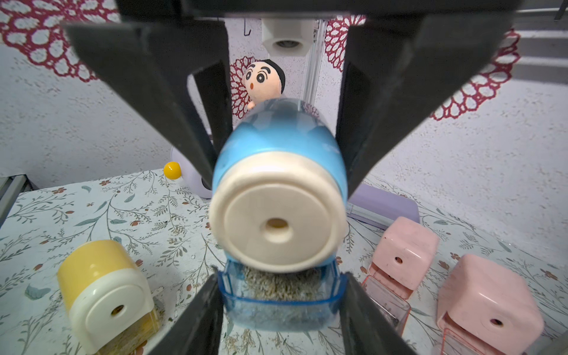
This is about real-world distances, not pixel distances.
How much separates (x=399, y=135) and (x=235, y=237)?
63 mm

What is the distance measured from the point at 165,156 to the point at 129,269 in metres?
0.429

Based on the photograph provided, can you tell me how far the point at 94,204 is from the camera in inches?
13.26

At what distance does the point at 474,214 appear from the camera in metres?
0.451

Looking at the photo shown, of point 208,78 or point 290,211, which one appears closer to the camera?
point 290,211

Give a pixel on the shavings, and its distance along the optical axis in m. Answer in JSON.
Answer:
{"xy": [276, 283], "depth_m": 0.083}

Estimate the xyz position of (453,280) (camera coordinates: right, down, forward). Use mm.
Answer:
(201, 116, 232)

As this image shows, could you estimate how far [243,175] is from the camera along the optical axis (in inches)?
2.39

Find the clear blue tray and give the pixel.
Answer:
(280, 304)

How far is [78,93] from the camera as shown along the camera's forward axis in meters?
0.388

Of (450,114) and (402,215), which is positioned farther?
(450,114)

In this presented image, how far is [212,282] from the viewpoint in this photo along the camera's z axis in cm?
8.8

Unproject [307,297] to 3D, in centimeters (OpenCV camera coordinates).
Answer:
(1.1, 4.7, 8.1)

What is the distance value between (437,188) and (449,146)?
0.098 meters

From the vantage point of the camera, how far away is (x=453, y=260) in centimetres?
32.7

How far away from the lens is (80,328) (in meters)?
0.137

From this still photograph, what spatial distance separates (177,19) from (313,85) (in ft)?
2.380

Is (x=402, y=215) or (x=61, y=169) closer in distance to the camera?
(x=402, y=215)

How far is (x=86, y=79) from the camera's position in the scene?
38.7cm
